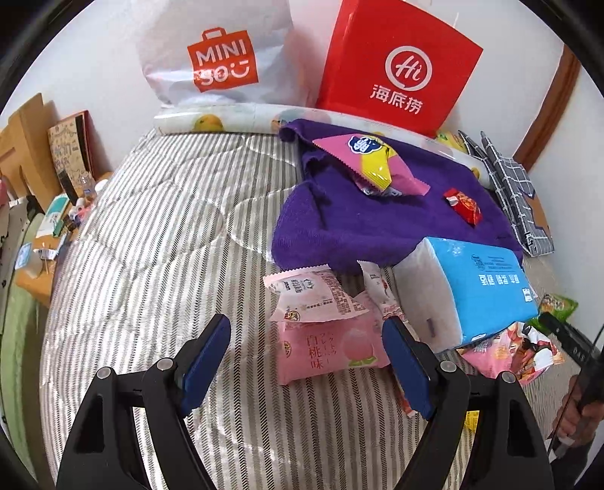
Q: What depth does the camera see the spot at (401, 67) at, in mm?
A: I'd say 253 millimeters.
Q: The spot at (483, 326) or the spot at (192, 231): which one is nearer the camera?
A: The spot at (483, 326).
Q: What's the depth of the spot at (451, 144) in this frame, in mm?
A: It's 384 millimeters away.
